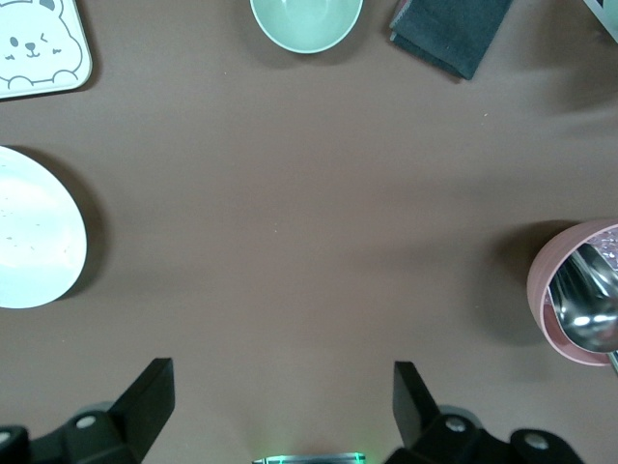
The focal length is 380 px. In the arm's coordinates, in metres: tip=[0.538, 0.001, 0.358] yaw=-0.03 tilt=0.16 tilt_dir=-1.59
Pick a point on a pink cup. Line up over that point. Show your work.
Pink cup: pixel (558, 248)
Spot straight below the gripper: (300, 204)
Gap right in the image: about 0.325 m
Gap up in the image: about -0.046 m
Image right, in the arm's axes = (cos(yaw), sin(yaw)) = (cos(-0.03), sin(-0.03)) = (1.000, -0.030)
Image up, in the arm's axes = (-sin(yaw), cos(yaw)) = (0.030, 1.000)
Move = gap right * image right + gap up * image up = 0.325 * (1.000, -0.030) + (-0.046) * (0.030, 1.000) = (0.324, -0.056) m
New position = tip + move = (0.538, 0.001) + (0.324, -0.056) = (0.862, -0.055) m
Length of the move = sqrt(0.324^2 + (-0.056)^2) = 0.329 m
Lined up before the move (within 0.02 m)? 0.329 >= 0.02, so no
